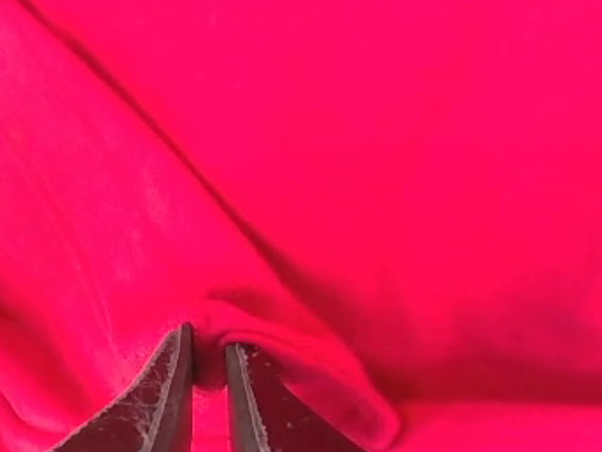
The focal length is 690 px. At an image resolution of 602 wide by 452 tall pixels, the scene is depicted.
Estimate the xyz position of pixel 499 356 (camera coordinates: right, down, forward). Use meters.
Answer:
(0.040, 0.027, 0.144)

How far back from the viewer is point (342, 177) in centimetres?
15.4

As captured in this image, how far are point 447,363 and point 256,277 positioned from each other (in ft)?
0.151

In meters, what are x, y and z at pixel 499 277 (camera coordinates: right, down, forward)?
(0.039, 0.011, 0.142)

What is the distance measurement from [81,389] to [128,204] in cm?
5.5

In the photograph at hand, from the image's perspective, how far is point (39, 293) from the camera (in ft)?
0.617

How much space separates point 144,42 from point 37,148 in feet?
0.139

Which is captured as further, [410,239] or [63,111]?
[63,111]

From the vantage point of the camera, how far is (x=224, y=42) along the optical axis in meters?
0.162

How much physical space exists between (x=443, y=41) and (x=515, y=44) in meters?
0.014

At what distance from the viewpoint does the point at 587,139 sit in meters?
0.136

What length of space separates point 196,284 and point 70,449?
0.275 ft

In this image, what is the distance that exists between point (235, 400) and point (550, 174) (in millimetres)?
75

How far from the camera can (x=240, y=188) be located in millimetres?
162

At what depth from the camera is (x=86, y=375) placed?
0.183m

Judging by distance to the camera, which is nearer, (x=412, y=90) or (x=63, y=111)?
(x=412, y=90)

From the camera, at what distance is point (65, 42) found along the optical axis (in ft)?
0.589

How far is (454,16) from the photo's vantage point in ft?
0.467

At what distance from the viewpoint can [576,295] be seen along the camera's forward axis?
0.451ft

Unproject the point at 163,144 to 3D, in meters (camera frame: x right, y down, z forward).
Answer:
(-0.034, -0.020, 0.169)

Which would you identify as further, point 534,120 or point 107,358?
point 107,358
